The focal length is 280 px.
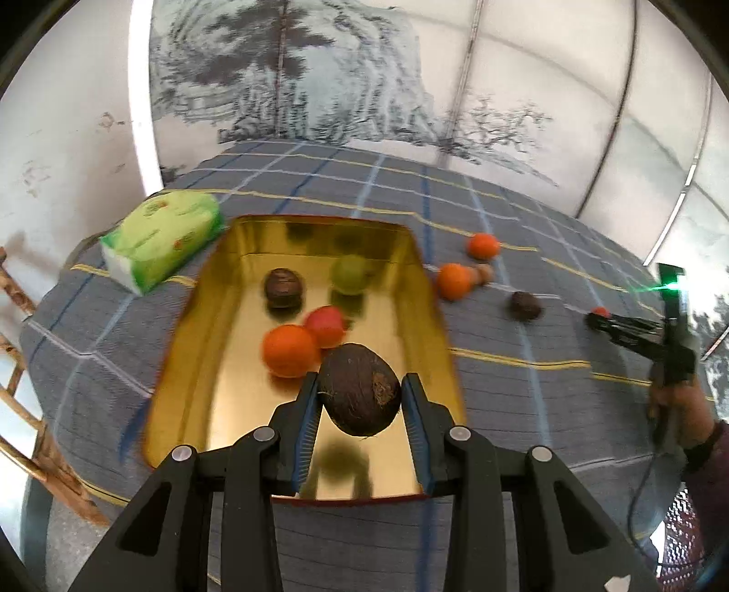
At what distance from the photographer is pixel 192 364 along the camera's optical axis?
0.558ft

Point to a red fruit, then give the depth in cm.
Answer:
(324, 327), 19.9 cm

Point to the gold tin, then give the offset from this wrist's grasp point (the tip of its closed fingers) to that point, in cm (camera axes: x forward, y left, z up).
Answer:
(423, 292), offset (9.5, -5.0, 4.9)

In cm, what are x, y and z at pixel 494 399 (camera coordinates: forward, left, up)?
(20.3, -10.9, -7.4)

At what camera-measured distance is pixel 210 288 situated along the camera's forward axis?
0.657 ft

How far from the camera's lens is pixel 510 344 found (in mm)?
246

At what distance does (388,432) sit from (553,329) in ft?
0.749

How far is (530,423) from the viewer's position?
189mm

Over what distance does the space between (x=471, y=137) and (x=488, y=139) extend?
1.98 inches

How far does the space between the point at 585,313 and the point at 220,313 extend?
446 millimetres

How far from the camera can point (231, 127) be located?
25.72 inches

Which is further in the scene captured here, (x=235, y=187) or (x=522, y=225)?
(x=522, y=225)

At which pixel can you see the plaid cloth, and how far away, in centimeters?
[524,405], 20.0 centimeters

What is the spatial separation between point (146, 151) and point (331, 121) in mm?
708

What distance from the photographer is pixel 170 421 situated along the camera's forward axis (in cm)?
12.9

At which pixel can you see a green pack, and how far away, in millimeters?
(164, 246), 219 millimeters

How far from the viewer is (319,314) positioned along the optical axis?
203 millimetres

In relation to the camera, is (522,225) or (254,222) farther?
(522,225)

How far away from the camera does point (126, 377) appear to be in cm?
15.4

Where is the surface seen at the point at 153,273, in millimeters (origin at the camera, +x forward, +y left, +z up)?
(214, 202, 35)

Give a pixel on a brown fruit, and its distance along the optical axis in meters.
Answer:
[358,395], 0.106 meters

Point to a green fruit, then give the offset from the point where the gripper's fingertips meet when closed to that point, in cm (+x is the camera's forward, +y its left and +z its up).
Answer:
(349, 273), offset (10.8, 1.0, 6.5)

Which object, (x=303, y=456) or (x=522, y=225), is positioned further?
(x=522, y=225)
